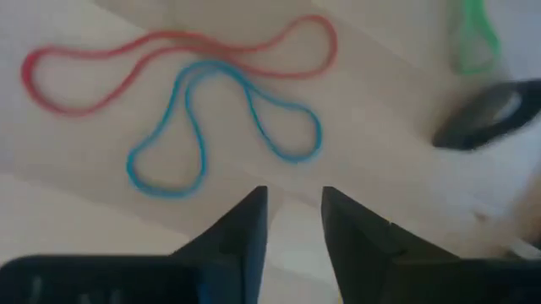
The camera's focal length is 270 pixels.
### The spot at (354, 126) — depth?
Close to 15.2 centimeters.

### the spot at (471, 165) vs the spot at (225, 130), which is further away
The spot at (471, 165), I'd say.

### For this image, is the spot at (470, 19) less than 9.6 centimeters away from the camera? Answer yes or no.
No

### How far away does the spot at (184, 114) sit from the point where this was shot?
Roughly 13.8 centimeters.

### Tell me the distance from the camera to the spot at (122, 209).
Maybe 14.7 centimeters.

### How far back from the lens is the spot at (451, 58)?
Estimated at 14.9 centimeters.

